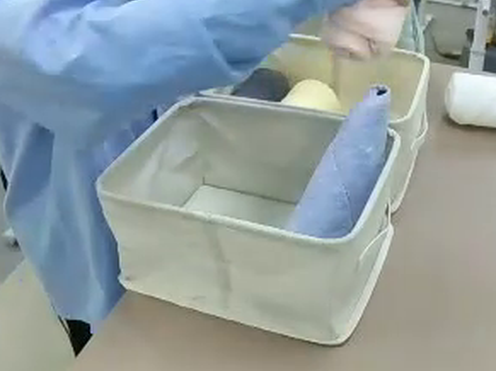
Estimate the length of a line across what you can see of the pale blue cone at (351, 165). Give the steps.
True size ≈ 6.0 cm
Edge pixels: (326, 153), (378, 179)
Size in the image = sqrt((378 - 326)^2 + (179 - 153)^2) = 58 px
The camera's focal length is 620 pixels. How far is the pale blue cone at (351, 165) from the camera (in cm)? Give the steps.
Depth = focal length * true size / size in the image = 620 * 6.0 / 58 = 64.1 cm
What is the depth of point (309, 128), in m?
0.717
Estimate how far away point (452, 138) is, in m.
0.916
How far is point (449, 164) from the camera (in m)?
0.868
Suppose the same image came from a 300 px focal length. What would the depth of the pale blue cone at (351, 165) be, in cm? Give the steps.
Depth = focal length * true size / size in the image = 300 * 6.0 / 58 = 31.0 cm
